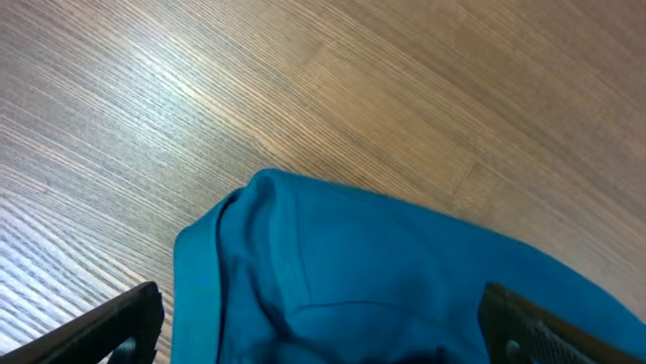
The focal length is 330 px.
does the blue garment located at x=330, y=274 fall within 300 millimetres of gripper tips yes
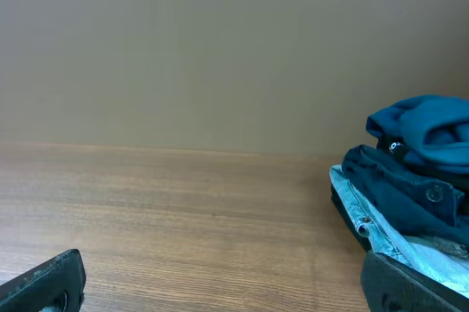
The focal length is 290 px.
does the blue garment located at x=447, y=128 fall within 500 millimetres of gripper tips yes
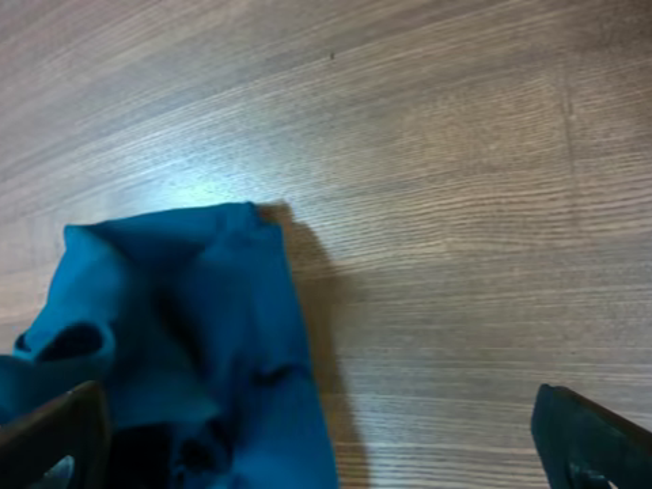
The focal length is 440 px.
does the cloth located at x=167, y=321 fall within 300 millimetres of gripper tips yes
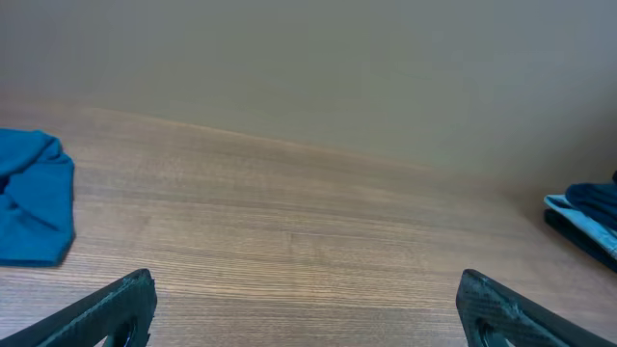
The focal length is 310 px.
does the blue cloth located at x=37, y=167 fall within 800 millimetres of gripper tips yes
